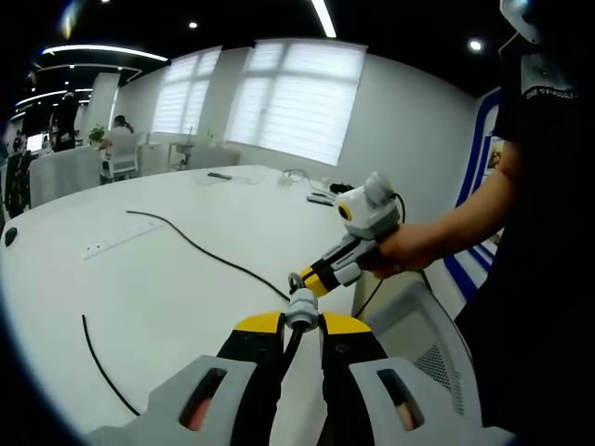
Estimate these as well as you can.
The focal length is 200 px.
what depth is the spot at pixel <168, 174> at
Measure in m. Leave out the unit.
1.006
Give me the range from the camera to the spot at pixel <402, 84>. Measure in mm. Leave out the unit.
1723
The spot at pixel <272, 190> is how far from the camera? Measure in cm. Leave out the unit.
119.1
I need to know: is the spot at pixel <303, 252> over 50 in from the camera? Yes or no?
no
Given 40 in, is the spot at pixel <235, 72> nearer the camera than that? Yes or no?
no
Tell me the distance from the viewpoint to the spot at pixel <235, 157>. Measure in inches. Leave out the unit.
107.3
